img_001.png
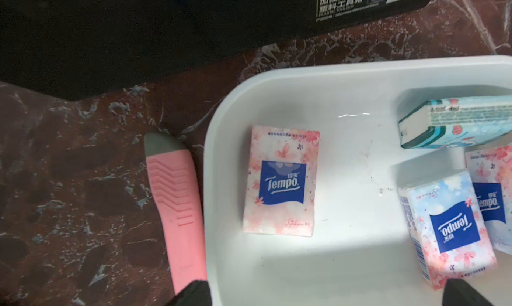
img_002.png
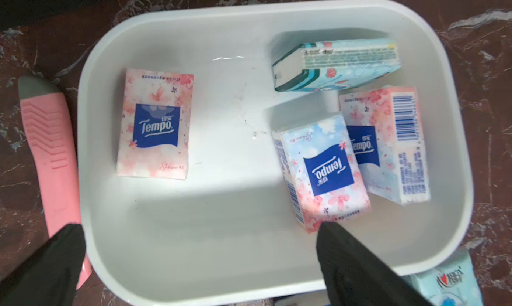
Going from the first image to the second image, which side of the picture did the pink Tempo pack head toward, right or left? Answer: left
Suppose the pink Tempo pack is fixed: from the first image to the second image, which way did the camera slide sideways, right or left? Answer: right
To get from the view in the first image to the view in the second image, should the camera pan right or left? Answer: right
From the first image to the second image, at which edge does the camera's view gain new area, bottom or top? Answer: bottom
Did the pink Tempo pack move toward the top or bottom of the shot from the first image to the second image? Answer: top
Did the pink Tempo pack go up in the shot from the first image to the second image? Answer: yes
